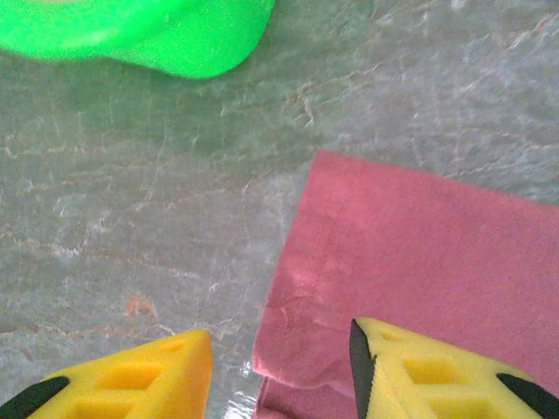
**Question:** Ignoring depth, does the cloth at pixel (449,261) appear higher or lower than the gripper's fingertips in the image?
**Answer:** In the image, the cloth at pixel (449,261) appears higher than the gripper's fingertips.

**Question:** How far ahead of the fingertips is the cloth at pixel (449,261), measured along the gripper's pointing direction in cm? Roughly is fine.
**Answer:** Still 6 cm.

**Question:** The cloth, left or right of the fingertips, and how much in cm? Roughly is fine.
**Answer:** I'd say 8 cm right.

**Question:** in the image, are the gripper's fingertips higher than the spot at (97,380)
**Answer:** Yes.

